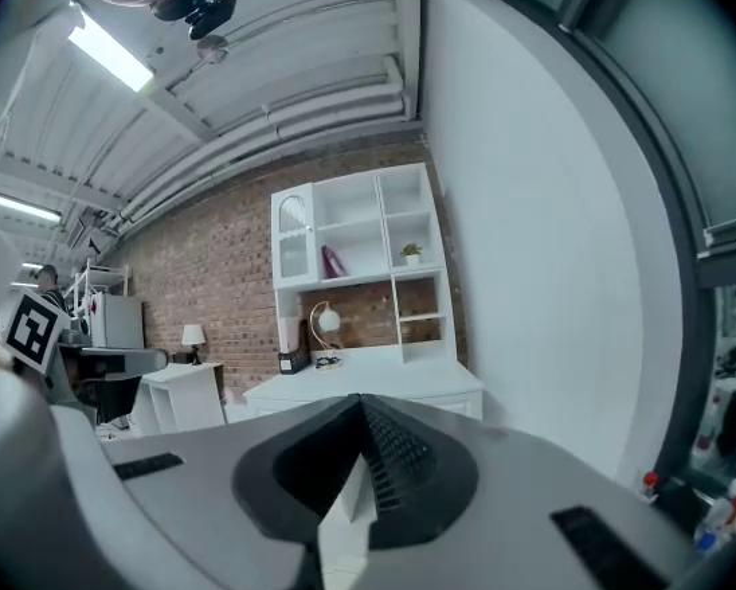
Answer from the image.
(1) How far do you reckon the point at x=243, y=367 is from the point at x=453, y=312? Report lengths in feet. Round it.
Solution: 6 ft
(2) the depth at the point at x=392, y=344? Report lengths in feet. Round it.
Solution: 5 ft
(3) Quick one: depth of the point at x=306, y=332? Report lengths in feet. Round it.
Solution: 4 ft
(4) Estimate the true distance between the point at x=392, y=344 and the point at x=387, y=389. Report lengths in feet. Round it.
Solution: 2 ft
(5) What's the camera's distance to the point at x=243, y=367? Report lengths in feet. Round it.
Solution: 5 ft
(6) Straight-line distance, the point at x=306, y=332 to the point at x=273, y=231? Report lengths in feet. Round it.
Solution: 2 ft
(7) If I'm looking through this camera, how far away is the point at x=293, y=251? Report lengths in feet. Round it.
Solution: 4 ft
(8) Which is further off, the point at x=387, y=389 or the point at x=273, y=231?
Solution: the point at x=273, y=231
